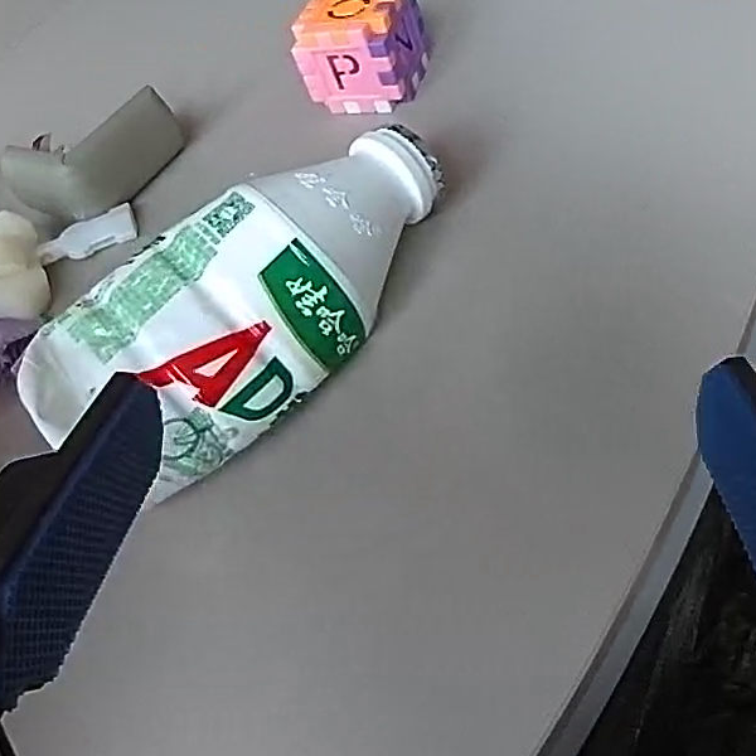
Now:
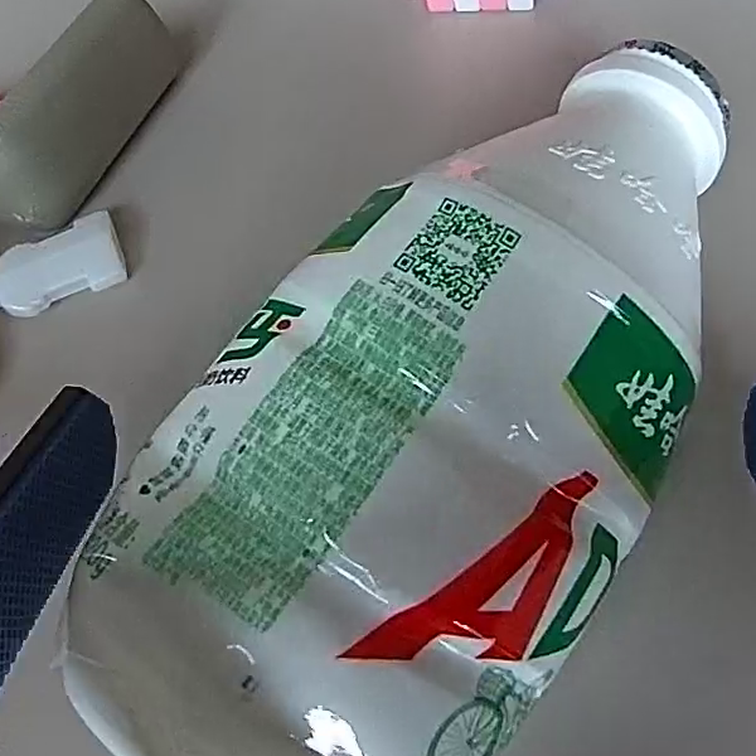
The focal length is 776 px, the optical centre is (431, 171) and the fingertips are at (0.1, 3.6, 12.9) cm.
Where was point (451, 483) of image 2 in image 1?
[196, 310]
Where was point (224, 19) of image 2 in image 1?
[222, 114]
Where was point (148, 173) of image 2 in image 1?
[155, 195]
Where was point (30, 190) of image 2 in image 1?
[85, 201]
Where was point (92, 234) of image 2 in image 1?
[119, 214]
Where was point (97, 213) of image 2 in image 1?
[121, 211]
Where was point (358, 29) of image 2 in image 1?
[287, 122]
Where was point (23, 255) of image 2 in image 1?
[80, 226]
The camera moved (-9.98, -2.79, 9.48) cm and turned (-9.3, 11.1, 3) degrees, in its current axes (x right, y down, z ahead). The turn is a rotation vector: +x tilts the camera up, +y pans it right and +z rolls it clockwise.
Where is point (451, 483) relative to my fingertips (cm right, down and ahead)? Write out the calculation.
Match in image 1: (196, 310)
Lens distortion: noticeable, but triangulation still works here
With the camera's turn undone = (196, 310) rotated by (9.3, -11.1, -3) degrees = (30, 205)
Shift in x = 30 − 451 = -421 px
Pixels from centre = 30 − 431 = -401 px
Depth = (focal length × move right − pixels from centre × move ahead) ÷ shift = (776 × (-9.98) − (-401) × 9.48) ÷ (-421) = (-7744.48 − (-3801.48)) ÷ (-421) = -3943 ÷ (-421) = 9.4 cm
Right of the camera ≈ 0.3 cm
Down from the camera ≈ 4.0 cm
Offset = (right, down, depth) − fingertips = (0.3, 4.0, 9.4) − (0.1, 3.6, 12.9) = (0.2, 0.4, -3.5) cm
Between the fingers? maybe
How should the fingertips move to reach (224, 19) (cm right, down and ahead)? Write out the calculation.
Match in image 1: (222, 114)
Lens distortion: small
With the camera's turn undone = (222, 114) rotated by (9.3, -11.1, -3) degrees = (35, -9)
Shift in x = 35 − 224 = -189 px
Pixels from centre = 35 − 431 = -396 px
Depth = (focal length × move right − pixels from centre × move ahead) ÷ shift = (776 × (-9.98) − (-396) × 9.48) ÷ (-189) = (-7744.48 − (-3754.08)) ÷ (-189) = -3990.4 ÷ (-189) = 21.1 cm
Right of the camera ≈ -5.8 cm
Down from the camera ≈ -4.3 cm
Offset = (right, down, depth) − fingertips = (-5.8, -4.3, 21.1) − (0.1, 3.6, 12.9) = (-5.9, -7.9, 8.2) cm
Between the fingers? no
